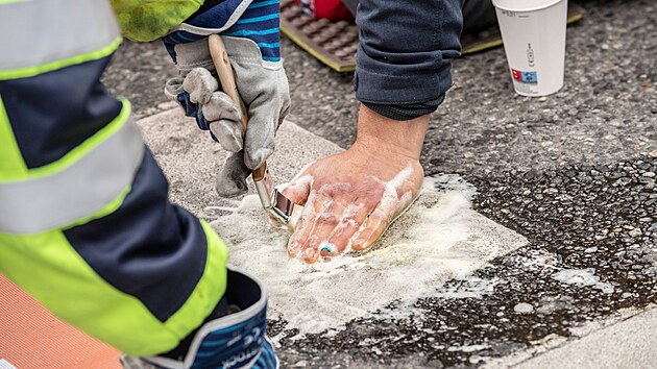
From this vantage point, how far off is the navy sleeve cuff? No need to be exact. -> 1.6 m.
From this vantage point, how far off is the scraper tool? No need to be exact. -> 1.4 m.
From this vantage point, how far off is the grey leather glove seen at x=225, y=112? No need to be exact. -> 1.4 m.
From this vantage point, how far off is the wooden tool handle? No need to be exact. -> 1.4 m.
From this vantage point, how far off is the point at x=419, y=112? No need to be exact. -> 1.6 m.
